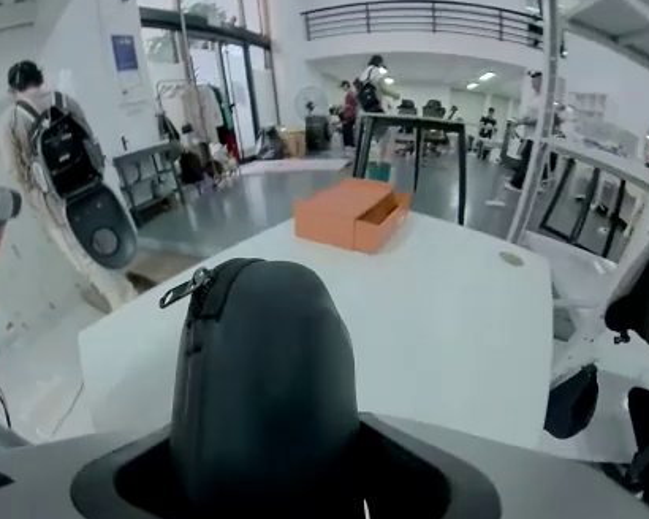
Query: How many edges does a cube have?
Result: 12 edges
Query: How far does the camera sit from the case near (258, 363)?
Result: 2.7 inches
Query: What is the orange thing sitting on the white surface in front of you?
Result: It is a box with a part that looks like a drawer pulled partly open.
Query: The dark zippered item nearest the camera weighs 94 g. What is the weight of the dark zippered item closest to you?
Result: 94 g
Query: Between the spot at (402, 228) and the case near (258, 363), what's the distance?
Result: 22.7 inches
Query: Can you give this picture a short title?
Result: White table in a busy workspace
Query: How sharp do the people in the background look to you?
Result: Rather soft and blurry
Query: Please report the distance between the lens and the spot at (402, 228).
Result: 23.3 inches
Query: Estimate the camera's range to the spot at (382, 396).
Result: 9.5 inches
